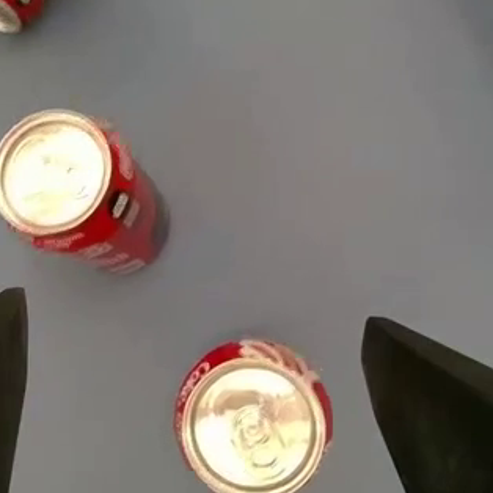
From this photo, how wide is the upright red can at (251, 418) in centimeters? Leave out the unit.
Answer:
5.9
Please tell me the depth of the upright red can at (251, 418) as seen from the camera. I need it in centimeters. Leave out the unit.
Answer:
19.0
